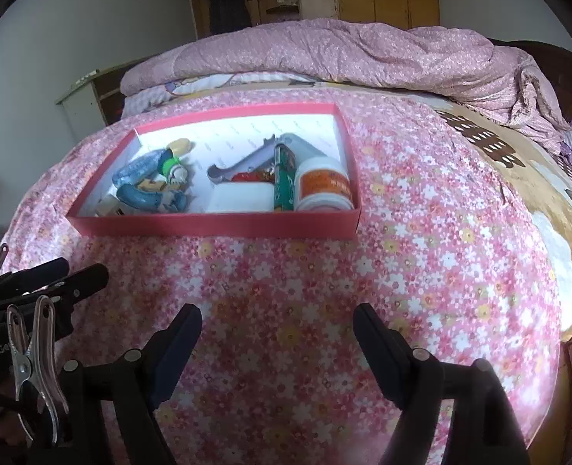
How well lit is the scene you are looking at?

The scene is fairly evenly lit, and most things are easy to make out.

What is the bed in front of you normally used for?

It is normally used for sleeping or resting on.

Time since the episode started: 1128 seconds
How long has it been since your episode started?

1128 seconds

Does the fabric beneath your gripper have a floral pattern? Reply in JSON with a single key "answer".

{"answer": "yes"}

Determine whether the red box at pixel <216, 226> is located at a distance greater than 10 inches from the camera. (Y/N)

N.

